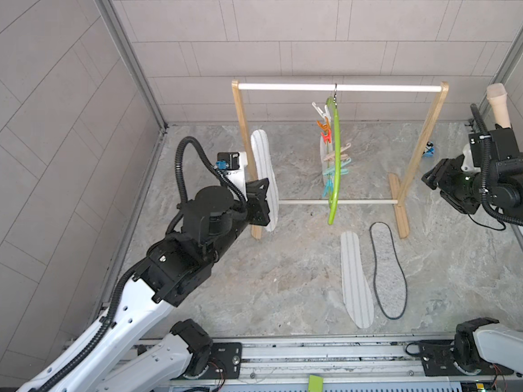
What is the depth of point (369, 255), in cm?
90.3
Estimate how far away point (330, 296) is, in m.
0.83
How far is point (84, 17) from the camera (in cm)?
85.3
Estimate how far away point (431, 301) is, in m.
0.83
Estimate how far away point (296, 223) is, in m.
0.97
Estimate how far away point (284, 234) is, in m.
0.94
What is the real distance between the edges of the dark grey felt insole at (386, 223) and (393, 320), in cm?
24.9
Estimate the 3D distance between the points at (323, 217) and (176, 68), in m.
0.67
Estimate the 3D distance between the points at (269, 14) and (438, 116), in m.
0.56
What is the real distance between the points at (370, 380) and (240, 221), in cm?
48.1
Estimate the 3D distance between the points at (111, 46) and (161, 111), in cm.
29.7
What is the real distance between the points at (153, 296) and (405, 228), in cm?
70.1
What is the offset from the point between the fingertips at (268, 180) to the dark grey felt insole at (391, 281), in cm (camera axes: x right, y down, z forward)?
29.7, 27.7, 17.0
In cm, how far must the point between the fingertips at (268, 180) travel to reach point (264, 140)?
8.4
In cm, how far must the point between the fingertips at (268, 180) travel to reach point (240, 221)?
13.8
